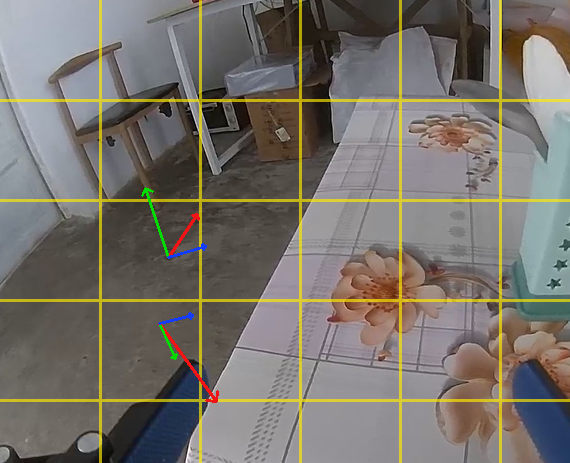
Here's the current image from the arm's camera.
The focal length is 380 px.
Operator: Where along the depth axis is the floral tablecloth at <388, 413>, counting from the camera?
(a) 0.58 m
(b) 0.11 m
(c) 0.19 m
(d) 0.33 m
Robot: c
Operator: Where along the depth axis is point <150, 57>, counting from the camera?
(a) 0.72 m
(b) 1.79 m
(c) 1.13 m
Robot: b
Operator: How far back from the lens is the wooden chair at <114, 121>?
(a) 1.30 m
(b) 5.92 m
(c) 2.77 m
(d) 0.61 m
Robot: a
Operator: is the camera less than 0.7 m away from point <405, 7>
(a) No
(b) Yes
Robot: a
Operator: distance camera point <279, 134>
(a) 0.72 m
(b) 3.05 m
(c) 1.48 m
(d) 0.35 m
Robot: c
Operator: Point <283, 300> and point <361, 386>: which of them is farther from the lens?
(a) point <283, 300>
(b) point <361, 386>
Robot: a
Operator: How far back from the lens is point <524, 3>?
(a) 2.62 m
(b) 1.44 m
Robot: b
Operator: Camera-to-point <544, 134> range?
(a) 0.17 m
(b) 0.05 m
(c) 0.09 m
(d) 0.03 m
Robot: a
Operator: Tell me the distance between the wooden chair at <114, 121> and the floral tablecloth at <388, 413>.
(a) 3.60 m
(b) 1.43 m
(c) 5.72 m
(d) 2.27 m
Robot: b
